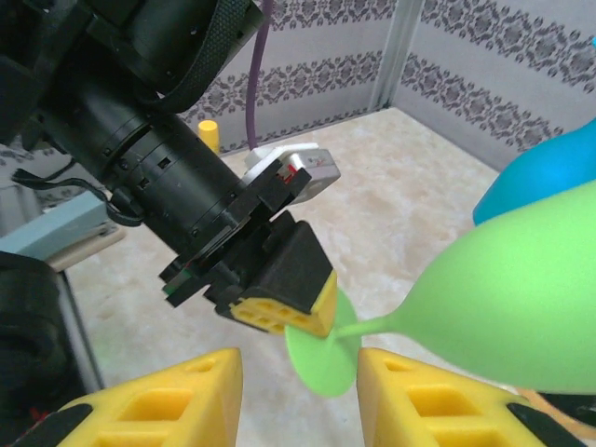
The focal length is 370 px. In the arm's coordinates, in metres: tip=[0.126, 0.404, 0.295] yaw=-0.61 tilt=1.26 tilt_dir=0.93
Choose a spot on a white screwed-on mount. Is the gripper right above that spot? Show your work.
White screwed-on mount: at (307, 155)
Where the gripper would land: below the image
Offset right in the image ≈ 0.012 m
Offset up in the image ≈ 0.167 m
Image right, in the arm's axes = (cos(yaw), sin(yaw)) = (cos(-0.61), sin(-0.61)) = (0.820, -0.573)
Image up, in the arm's axes = (-sin(yaw), cos(yaw)) = (0.573, 0.820)
Move = offset right × image right + offset up × image up = 0.012 × (0.820, -0.573) + 0.167 × (0.573, 0.820) = (0.106, 0.130) m
New position = tip + move = (0.126, 0.404) + (0.106, 0.130) = (0.232, 0.534) m
Distance to move = √(0.106² + 0.130²) = 0.168 m
Lined up (within 0.02 m)? 0.168 ≥ 0.02, so no
